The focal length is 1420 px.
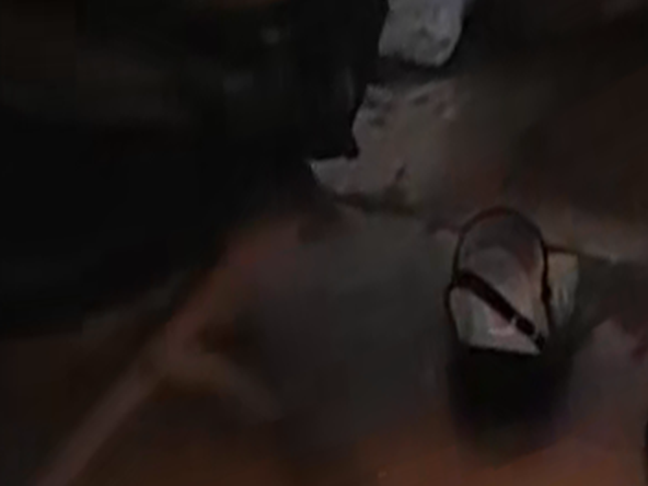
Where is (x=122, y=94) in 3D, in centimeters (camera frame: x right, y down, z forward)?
(-9.7, -7.1, 69.5)

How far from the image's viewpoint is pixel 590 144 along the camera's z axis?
157.1cm

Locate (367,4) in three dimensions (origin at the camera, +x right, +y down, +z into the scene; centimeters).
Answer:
(2.5, -13.9, 83.3)

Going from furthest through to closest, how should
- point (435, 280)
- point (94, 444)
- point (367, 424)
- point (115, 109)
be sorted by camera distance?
point (435, 280) > point (367, 424) > point (94, 444) > point (115, 109)

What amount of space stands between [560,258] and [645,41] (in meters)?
0.456

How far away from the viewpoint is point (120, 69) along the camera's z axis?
0.690 m

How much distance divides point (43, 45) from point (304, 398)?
451 mm

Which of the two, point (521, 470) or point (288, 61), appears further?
point (521, 470)

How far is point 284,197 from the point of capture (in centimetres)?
86.4

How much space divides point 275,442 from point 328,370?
3.75 inches

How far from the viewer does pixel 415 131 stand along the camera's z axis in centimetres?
144.6

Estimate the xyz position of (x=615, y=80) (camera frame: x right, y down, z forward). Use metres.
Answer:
(0.328, -0.184, 1.585)

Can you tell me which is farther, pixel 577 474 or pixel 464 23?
pixel 464 23

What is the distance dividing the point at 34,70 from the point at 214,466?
1.176 ft

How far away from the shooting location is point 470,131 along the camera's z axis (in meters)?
1.503

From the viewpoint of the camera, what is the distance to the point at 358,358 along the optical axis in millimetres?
1104

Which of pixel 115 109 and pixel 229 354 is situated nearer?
pixel 115 109

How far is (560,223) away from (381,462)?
1.832 ft

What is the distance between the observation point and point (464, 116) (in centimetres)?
149.9

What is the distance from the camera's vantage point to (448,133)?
4.842 feet

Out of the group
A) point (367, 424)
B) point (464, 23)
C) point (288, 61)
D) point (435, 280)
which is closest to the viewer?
point (288, 61)

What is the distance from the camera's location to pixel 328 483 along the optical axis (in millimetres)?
1026
